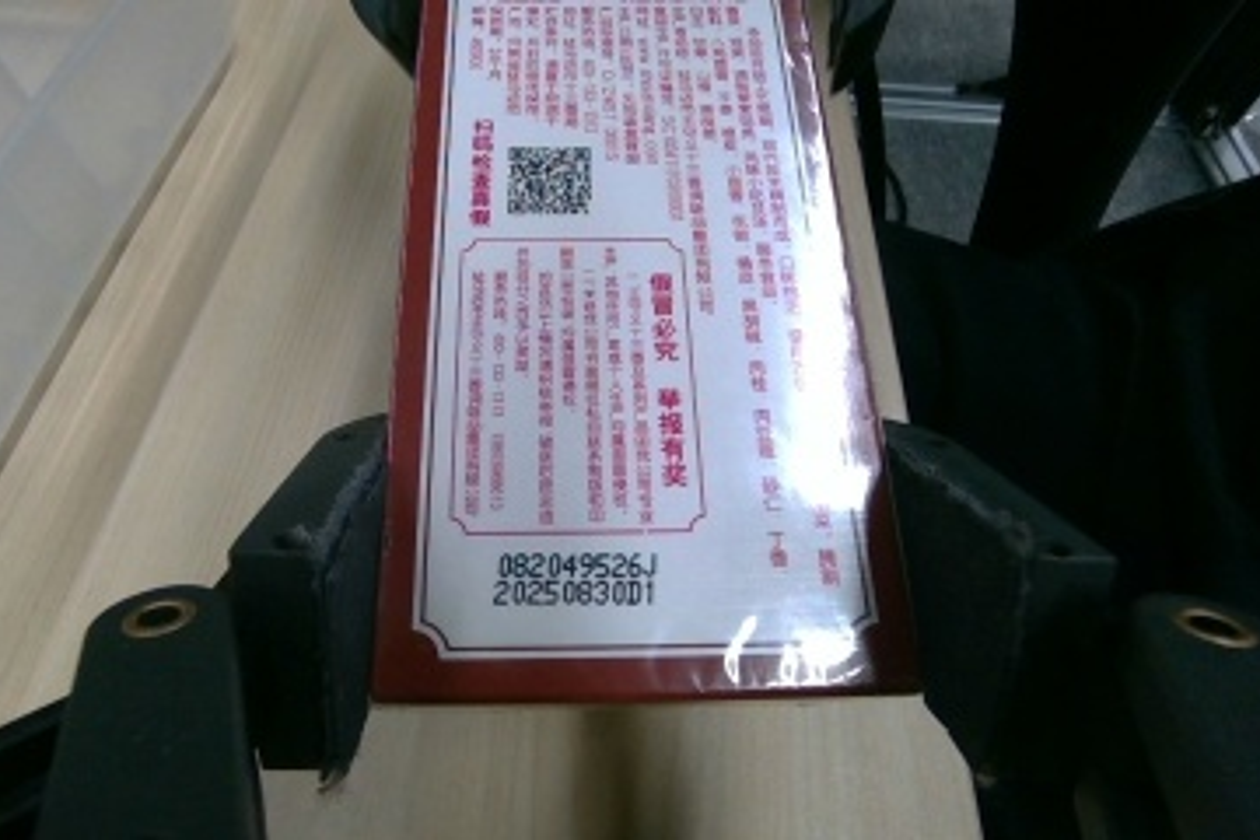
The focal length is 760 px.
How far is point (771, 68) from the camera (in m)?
0.109
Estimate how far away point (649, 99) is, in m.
0.103
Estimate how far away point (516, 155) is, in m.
0.099
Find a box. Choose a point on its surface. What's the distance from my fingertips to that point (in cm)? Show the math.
Where the fingertips would meet: pixel (628, 471), depth ≈ 11.4 cm
Box: pixel (642, 547), depth ≈ 8.0 cm
Forward = object depth − fingertip depth = 8.0 − 11.4 = -3.4 cm
Right of the fingertips ≈ -0.1 cm
Down from the fingertips ≈ 0.6 cm
Straight-line distance = √(forward² + right² + down²) = √((-3.4)² + (-0.1)² + 0.6²) = 3.5 cm
